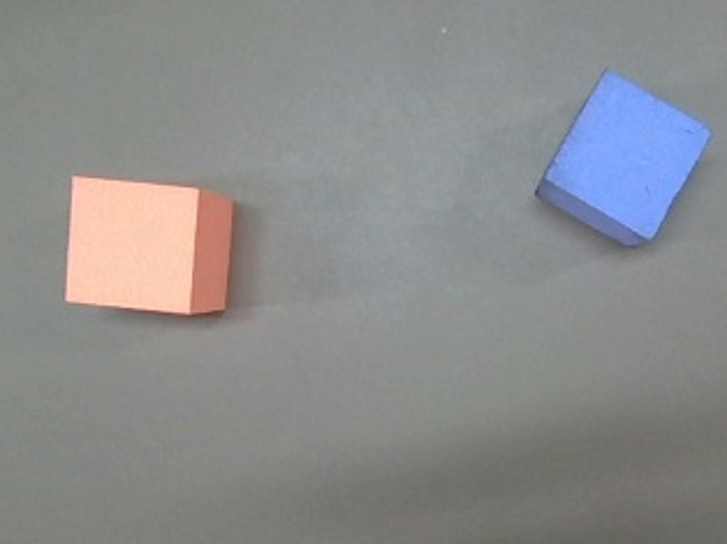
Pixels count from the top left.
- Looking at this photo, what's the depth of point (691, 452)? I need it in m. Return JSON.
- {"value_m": 0.466}
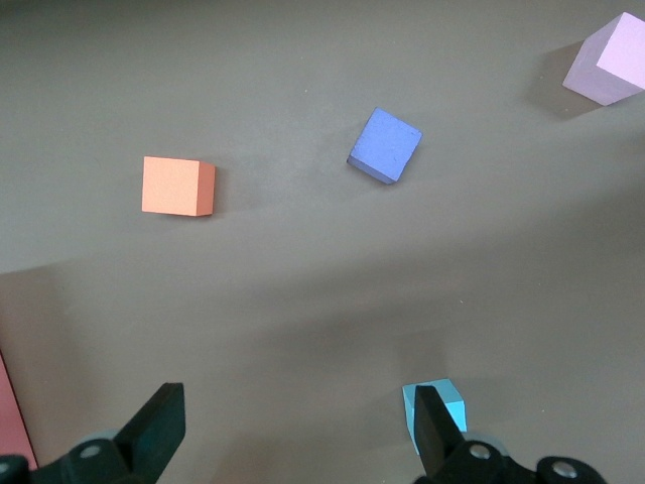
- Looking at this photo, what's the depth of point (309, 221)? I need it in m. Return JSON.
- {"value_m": 0.485}
